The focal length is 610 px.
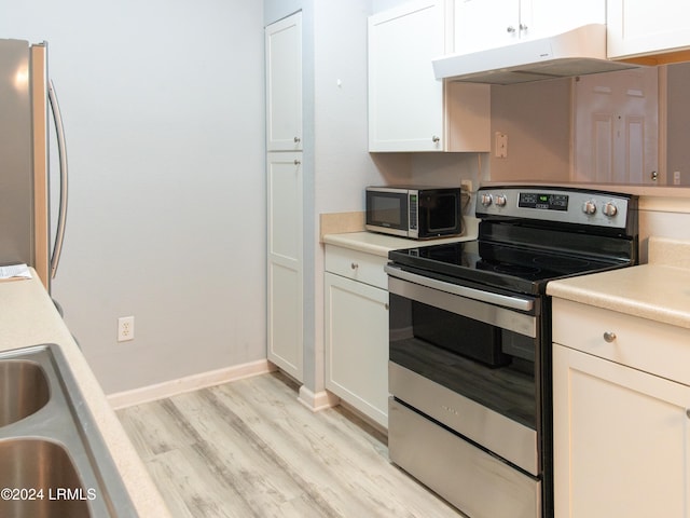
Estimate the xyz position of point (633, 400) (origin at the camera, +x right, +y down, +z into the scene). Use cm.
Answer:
(75, 37, 158)

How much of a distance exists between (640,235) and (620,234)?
4.2 inches

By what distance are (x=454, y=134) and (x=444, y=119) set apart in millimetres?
78

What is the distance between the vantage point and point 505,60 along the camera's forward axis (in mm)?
2102

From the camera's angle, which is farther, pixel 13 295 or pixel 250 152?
pixel 250 152

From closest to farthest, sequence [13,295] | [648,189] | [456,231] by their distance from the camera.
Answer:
[13,295] → [648,189] → [456,231]

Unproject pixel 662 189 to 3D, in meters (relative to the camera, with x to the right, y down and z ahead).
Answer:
(1.07, -0.23, 2.04)

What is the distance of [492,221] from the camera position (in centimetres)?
260

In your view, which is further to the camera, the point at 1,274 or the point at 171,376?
the point at 171,376

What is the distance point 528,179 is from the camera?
280 centimetres

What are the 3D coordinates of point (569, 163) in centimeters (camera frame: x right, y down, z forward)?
(104, -44, 282)

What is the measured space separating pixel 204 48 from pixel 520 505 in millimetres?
2549

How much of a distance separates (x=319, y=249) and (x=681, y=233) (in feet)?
5.13

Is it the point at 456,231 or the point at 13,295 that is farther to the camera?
the point at 456,231

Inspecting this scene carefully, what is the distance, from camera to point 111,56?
2867 millimetres

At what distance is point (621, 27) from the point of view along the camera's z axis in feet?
6.28

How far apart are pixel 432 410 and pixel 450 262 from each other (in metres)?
0.54

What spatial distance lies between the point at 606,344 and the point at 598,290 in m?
0.15

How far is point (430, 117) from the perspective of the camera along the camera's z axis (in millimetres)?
2607

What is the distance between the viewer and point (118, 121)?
291 cm

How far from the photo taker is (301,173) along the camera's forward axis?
9.93 feet

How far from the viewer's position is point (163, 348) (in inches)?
125

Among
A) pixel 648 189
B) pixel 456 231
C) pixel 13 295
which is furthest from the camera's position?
pixel 456 231
